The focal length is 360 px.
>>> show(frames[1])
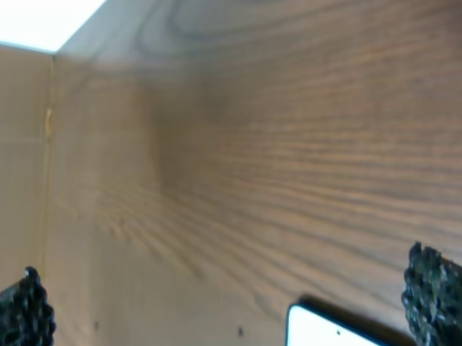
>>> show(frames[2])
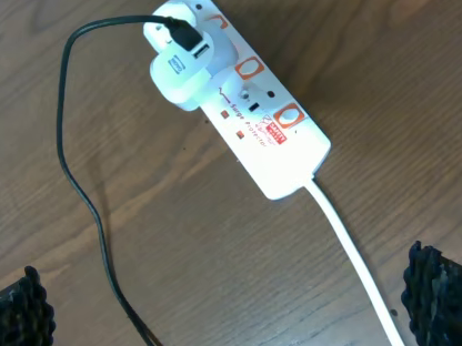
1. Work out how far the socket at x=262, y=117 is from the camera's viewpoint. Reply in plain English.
Estimated at 29.1cm.
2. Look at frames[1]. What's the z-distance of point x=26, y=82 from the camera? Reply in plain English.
Maybe 81.4cm.
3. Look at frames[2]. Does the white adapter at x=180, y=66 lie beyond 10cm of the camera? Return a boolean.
true
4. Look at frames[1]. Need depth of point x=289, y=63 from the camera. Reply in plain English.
Approximately 23.9cm.
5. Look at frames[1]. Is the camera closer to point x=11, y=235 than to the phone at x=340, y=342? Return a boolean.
false
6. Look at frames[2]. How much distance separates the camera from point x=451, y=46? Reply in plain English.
The depth is 28.8cm.
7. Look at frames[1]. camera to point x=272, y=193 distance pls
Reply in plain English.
24.8cm or so.
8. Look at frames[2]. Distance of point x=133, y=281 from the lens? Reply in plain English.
Looks like 32.8cm.
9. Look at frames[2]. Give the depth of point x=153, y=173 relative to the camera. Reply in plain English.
It's roughly 33.7cm from the lens.
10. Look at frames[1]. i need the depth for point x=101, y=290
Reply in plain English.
The camera is 51.8cm from point x=101, y=290.
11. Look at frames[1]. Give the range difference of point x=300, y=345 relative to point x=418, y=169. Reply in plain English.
Something like 4.8cm.
